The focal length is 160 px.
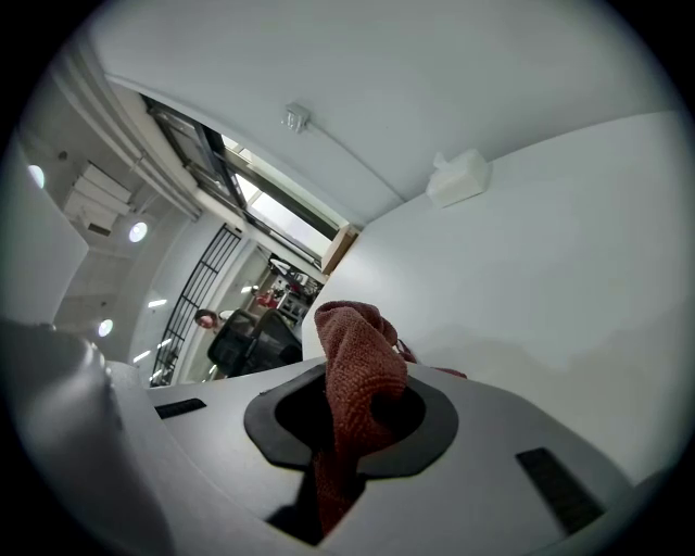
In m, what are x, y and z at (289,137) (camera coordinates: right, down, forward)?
(-0.248, -0.557, 0.519)

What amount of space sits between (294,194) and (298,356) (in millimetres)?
1518

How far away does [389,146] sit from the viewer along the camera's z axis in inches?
15.42

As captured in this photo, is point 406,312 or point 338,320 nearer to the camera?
point 338,320

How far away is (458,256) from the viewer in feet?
0.656

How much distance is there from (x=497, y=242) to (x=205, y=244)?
5.527 metres

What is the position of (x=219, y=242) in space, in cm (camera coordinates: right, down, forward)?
(-362.0, -92.3, 376.9)

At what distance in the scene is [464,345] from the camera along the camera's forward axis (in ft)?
0.437

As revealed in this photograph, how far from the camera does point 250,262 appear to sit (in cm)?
400.7

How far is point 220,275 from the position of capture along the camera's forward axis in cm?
373.4

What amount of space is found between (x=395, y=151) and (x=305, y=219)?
1.487 metres

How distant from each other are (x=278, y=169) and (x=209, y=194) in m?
3.984

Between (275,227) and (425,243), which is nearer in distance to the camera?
(425,243)

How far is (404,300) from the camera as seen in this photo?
10.03 inches

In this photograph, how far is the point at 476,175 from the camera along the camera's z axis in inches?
7.49

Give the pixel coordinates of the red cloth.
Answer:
[354, 368]

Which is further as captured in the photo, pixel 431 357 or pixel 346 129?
pixel 346 129

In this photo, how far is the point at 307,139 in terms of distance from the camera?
0.499 m
